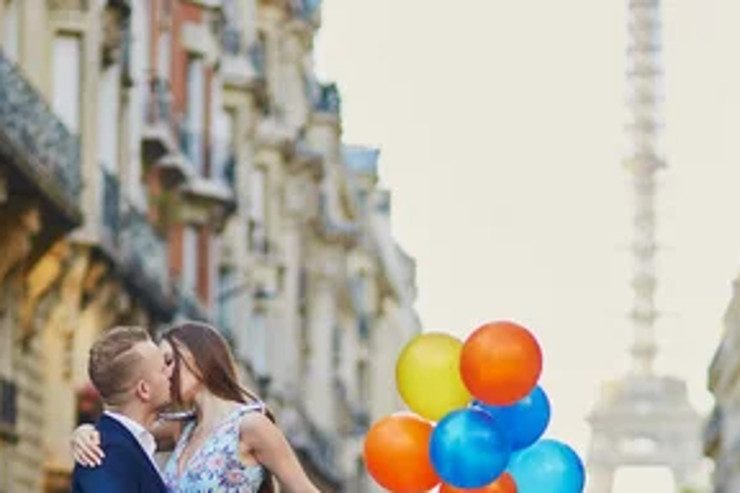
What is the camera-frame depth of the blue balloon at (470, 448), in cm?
935.9
